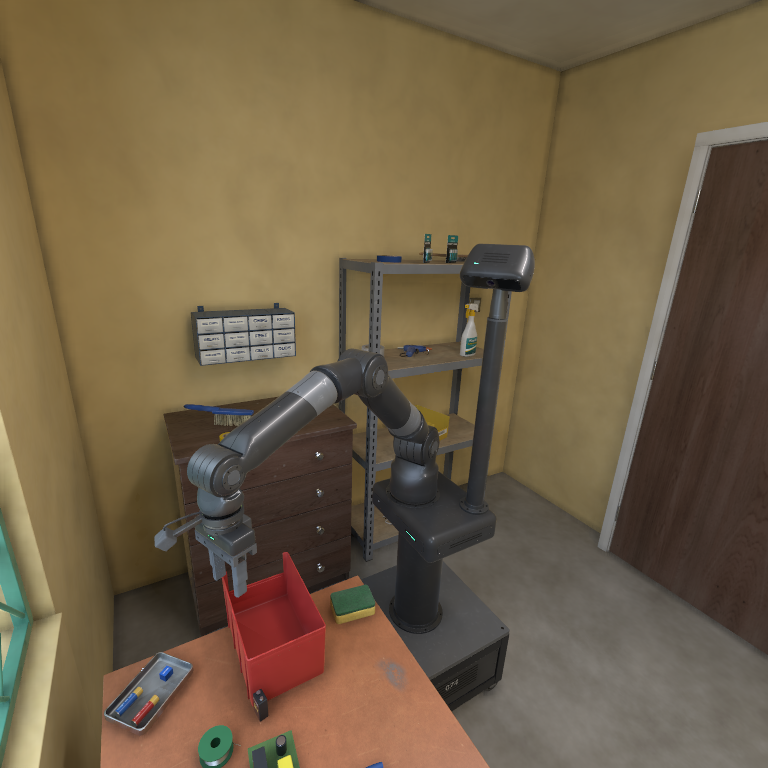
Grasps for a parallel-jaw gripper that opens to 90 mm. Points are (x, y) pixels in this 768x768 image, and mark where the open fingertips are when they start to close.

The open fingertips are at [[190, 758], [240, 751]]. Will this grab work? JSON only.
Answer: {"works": true}

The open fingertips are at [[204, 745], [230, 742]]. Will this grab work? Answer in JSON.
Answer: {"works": false, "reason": "too_narrow"}

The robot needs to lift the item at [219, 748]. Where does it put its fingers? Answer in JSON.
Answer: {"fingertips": [[192, 761], [239, 739]]}

